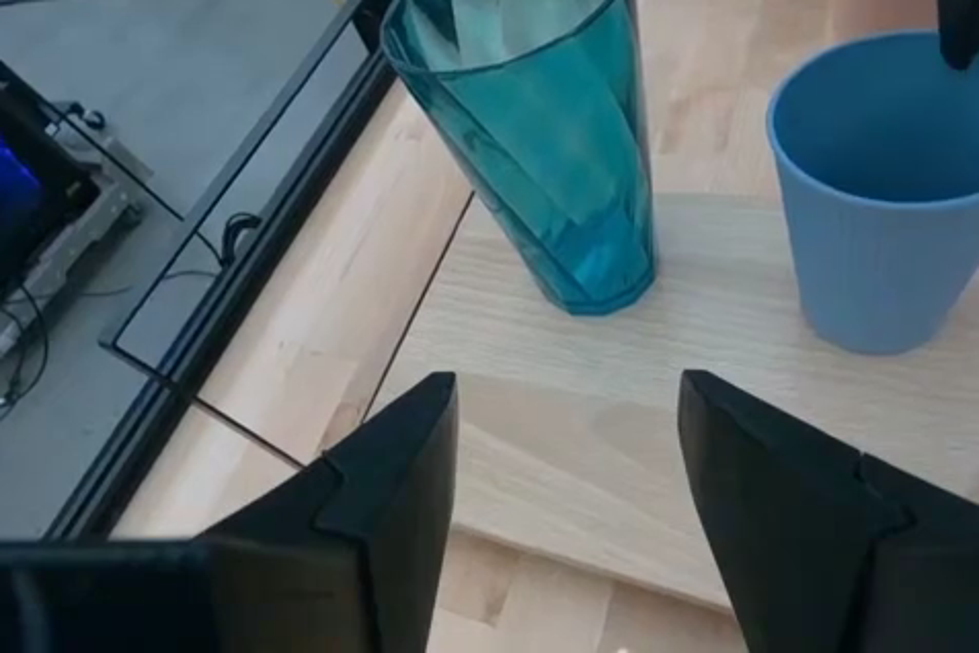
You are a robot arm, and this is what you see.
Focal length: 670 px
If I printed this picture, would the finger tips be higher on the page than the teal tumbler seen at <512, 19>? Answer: No.
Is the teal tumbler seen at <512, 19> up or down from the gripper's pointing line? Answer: Up.
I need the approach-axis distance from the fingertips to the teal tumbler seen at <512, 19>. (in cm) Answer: 19.1 cm.
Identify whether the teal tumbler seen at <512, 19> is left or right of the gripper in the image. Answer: Left.
